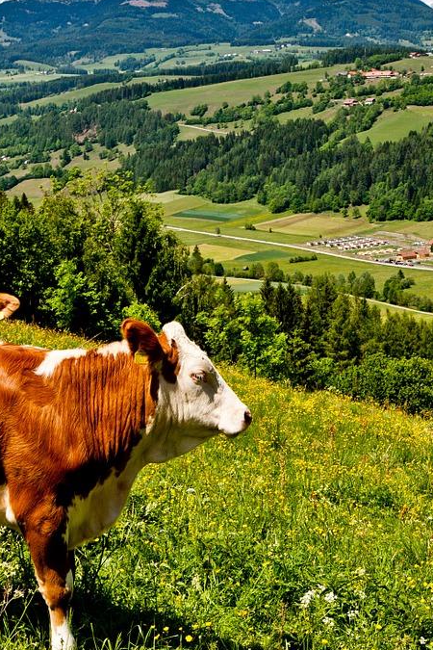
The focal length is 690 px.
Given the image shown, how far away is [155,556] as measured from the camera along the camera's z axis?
646 centimetres

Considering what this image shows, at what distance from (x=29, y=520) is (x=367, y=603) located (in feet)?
9.70

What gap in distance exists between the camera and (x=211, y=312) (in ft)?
238

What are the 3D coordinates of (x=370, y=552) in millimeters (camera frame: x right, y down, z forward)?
(1591, 2330, 7168)

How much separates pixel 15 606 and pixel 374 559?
3471 millimetres

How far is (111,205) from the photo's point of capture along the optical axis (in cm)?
6438

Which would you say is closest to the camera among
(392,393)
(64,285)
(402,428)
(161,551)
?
(161,551)

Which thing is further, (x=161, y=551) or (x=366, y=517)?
(x=366, y=517)

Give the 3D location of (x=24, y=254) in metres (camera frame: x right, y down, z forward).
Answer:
(-16.35, -6.01, 59.04)

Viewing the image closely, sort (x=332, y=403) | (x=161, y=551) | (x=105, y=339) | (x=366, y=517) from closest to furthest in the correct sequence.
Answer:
(x=161, y=551), (x=366, y=517), (x=332, y=403), (x=105, y=339)

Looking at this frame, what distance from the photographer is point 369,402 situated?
20.4 meters

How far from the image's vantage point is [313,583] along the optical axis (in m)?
6.08

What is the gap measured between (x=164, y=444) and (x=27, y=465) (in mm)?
992

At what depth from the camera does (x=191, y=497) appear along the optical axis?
7.90 meters

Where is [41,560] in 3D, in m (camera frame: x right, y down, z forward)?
(-1.16, 1.56, 4.67)

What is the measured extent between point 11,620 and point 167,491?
308cm

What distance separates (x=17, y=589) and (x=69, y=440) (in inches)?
61.0

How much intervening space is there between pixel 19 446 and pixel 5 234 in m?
56.7

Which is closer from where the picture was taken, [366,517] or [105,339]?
[366,517]

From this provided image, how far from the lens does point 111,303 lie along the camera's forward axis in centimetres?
5900

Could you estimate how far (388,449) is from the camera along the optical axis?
11.9m

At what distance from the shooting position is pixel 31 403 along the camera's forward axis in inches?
186

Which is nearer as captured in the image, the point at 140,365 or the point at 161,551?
the point at 140,365
